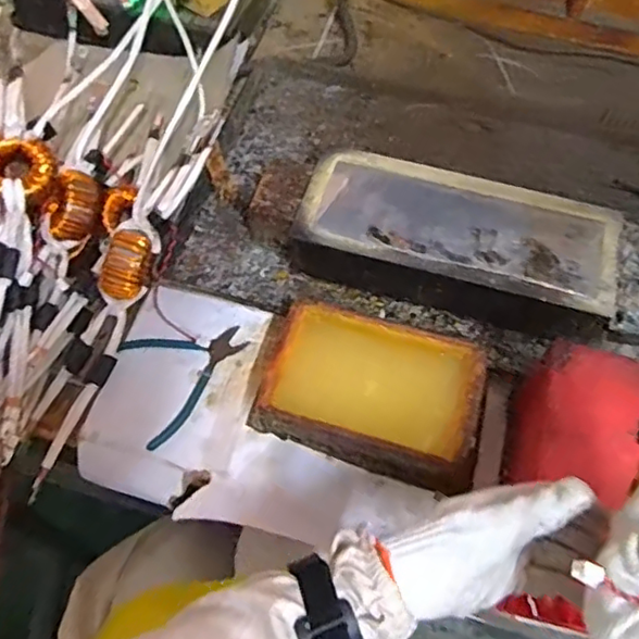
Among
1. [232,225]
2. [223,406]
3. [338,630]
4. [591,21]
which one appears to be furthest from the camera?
[591,21]

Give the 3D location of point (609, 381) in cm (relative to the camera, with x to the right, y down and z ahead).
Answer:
(25.5, 5.5, 55.5)

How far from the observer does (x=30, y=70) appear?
3.102 feet

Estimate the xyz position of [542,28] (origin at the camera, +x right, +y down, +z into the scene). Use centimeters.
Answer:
(35.1, -45.7, 99.3)

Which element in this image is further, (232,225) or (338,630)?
(232,225)

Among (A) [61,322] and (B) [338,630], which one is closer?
(B) [338,630]

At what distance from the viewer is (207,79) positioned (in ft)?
2.773

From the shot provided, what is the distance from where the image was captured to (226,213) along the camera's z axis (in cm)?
78.9

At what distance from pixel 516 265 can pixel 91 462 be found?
0.475 metres

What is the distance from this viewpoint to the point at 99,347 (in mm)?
709

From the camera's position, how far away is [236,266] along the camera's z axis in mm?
763

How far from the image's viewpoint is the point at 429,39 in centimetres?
99.6

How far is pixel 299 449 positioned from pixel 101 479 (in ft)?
0.645

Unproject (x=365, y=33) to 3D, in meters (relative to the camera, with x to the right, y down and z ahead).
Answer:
(0.072, -0.446, 0.996)

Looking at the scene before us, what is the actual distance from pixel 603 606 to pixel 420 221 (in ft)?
1.441

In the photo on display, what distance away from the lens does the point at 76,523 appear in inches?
39.56

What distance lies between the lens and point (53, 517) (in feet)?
3.253

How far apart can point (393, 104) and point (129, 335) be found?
0.488 m

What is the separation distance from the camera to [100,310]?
0.722m

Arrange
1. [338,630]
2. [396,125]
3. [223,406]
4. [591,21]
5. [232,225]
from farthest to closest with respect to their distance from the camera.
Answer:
[591,21]
[396,125]
[232,225]
[223,406]
[338,630]

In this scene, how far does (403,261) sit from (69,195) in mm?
369

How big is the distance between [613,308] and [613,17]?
22.65 inches
